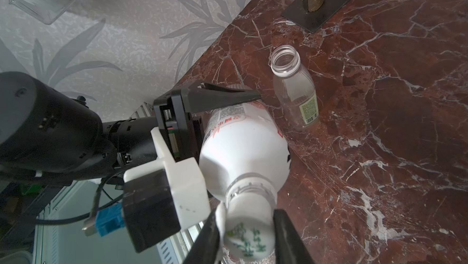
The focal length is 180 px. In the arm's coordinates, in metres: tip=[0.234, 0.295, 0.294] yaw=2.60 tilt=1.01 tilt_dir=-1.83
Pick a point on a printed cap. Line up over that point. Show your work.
Printed cap: at (247, 237)
Where the gripper would land: (248, 216)
Offset right in the image ≈ 0.006 m
Offset up in the image ≈ -0.008 m
Image right, in the arm's axes = (cos(yaw), sin(yaw)) = (cos(2.60), sin(2.60)) = (-0.857, 0.516)
Image up, in the arm's axes = (-sin(yaw), cos(yaw)) = (-0.516, -0.857)
Move = offset right × image right + offset up × image up = 0.006 × (-0.857, 0.516) + (-0.008) × (-0.516, -0.857) = (-0.001, 0.010) m
New position = tip + move = (0.234, 0.295) + (-0.001, 0.010) = (0.233, 0.305) m
Distance to move = √((-0.001)² + 0.010²) = 0.010 m
Lined up already (within 0.02 m)? 0.010 < 0.02, so yes
